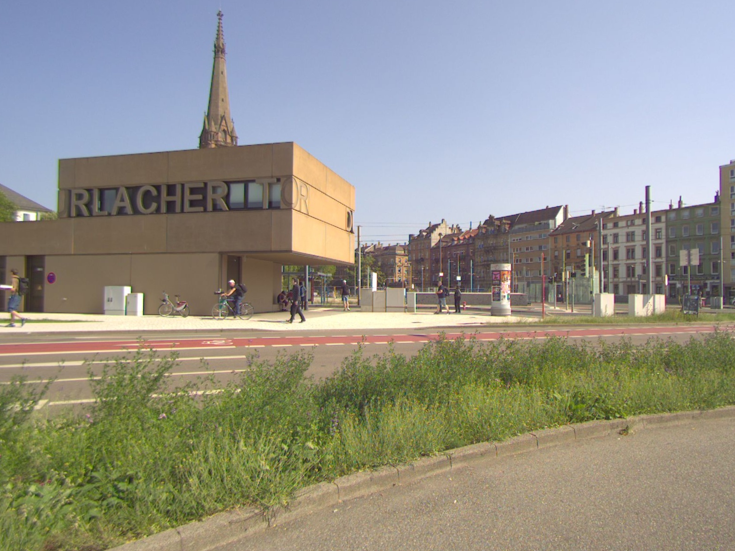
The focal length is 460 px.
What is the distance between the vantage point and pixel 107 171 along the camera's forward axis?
23.0 meters

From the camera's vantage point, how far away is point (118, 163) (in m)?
22.8

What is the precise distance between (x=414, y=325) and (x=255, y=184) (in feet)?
31.6

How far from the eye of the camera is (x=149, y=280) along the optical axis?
22.2 metres

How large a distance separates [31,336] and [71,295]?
12.7 metres

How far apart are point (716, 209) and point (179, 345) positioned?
3685 inches

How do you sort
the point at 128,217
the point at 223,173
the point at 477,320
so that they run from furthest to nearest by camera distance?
the point at 128,217
the point at 223,173
the point at 477,320

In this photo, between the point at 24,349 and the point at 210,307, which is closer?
the point at 24,349

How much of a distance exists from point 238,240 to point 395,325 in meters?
8.37

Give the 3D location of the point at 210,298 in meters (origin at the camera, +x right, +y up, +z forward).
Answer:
(-7.16, -1.01, 21.30)

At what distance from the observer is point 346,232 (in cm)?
2783

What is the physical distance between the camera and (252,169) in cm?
2087

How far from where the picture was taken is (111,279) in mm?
22781

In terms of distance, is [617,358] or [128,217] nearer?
[617,358]

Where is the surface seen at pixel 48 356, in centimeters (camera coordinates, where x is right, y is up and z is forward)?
(-616, -150, 914)

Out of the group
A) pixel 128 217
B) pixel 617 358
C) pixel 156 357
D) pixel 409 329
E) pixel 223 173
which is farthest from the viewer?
pixel 128 217

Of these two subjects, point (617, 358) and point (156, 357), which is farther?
point (156, 357)

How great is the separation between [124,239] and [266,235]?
7534 millimetres

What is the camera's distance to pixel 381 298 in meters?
28.1

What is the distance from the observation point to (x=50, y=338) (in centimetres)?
1153

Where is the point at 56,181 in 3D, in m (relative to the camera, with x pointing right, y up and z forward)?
(-15.63, 4.56, 23.78)

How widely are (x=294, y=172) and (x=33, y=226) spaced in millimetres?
14285

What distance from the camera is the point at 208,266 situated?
21345mm
